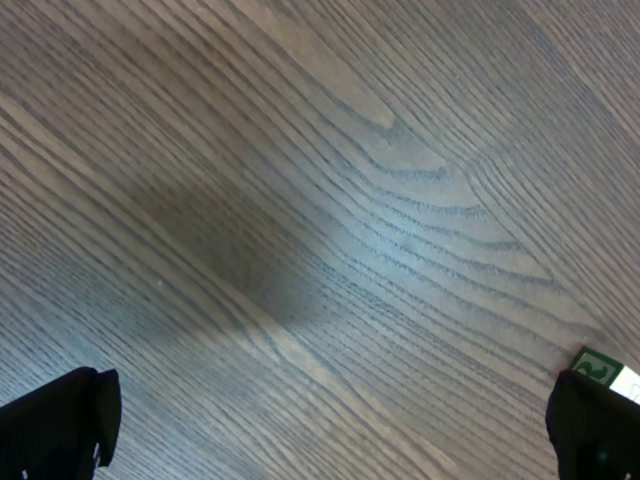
The depth at the spot at pixel column 379, row 422 is 9.8 inches.
The spot at pixel column 460, row 203 is at a depth of 9.5 inches.
The spot at pixel column 600, row 274 appears at a camera distance of 10.2 inches.
Weighing the spot at pixel column 80, row 402 against the spot at pixel column 507, row 350 for camera distance, the nearer is the spot at pixel column 80, row 402.
The actual distance between the spot at pixel column 612, row 374 and the spot at pixel column 192, row 384 is close to 9.0 inches.
The distance between the lens and the spot at pixel column 192, row 384 is 9.0 inches.
The camera sees the spot at pixel column 612, row 374 at a depth of 9.2 inches.
